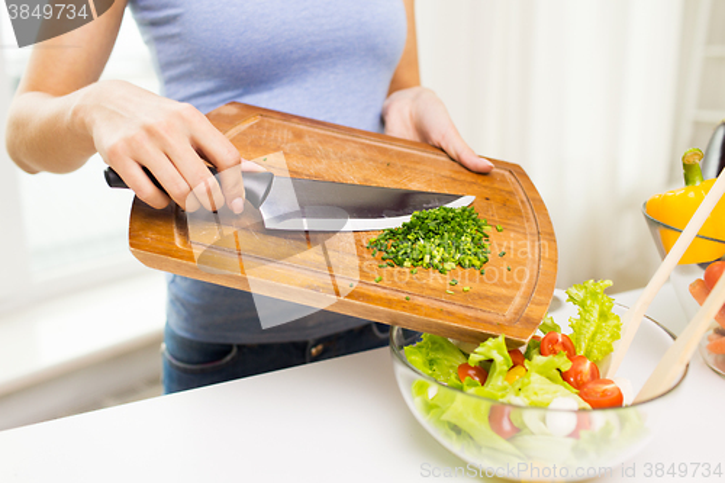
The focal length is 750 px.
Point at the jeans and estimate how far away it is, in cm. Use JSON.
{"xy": [255, 357], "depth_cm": 92.4}
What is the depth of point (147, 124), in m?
0.651
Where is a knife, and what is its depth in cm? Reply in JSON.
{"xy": [328, 203], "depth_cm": 77.3}
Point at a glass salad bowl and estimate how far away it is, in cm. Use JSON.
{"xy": [532, 425], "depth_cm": 54.3}
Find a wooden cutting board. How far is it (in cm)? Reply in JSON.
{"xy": [347, 251], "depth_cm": 72.2}
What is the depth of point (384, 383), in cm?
73.5
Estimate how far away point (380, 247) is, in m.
0.729
